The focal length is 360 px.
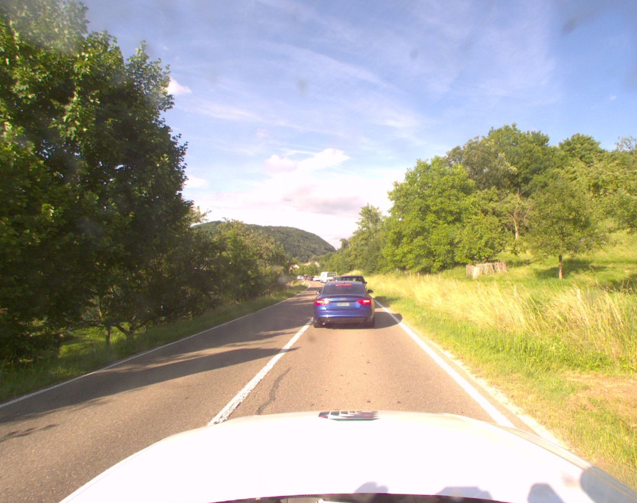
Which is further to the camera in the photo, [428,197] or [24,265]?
[428,197]

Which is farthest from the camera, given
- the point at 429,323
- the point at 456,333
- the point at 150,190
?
the point at 429,323

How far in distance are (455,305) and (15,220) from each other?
1186 cm

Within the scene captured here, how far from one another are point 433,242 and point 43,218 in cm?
3066

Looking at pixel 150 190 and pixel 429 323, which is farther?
pixel 429 323

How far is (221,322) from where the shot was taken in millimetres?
12579

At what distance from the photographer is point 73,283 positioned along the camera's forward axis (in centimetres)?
736

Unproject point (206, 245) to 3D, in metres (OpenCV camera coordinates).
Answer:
(-4.94, -0.23, 16.65)

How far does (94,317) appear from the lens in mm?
14366

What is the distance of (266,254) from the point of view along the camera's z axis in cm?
3449

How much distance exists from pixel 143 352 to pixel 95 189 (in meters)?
3.90

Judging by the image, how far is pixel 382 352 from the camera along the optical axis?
22.5ft

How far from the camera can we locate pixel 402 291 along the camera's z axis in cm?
2405

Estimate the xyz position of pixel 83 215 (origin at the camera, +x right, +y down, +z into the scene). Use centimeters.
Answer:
(-470, -68, 771)

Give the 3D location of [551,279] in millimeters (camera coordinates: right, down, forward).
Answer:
(12186, 1468, 18030)

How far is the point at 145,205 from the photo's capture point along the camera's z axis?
9.31m

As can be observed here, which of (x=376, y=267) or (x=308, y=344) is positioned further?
(x=376, y=267)

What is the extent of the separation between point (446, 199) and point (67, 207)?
105 feet

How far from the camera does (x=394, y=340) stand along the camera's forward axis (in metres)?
8.14

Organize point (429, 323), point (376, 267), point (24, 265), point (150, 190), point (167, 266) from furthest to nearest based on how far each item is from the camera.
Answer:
point (376, 267), point (167, 266), point (429, 323), point (150, 190), point (24, 265)

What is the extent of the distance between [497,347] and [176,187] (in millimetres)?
8902

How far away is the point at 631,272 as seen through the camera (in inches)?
651

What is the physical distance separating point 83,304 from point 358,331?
22.0 ft
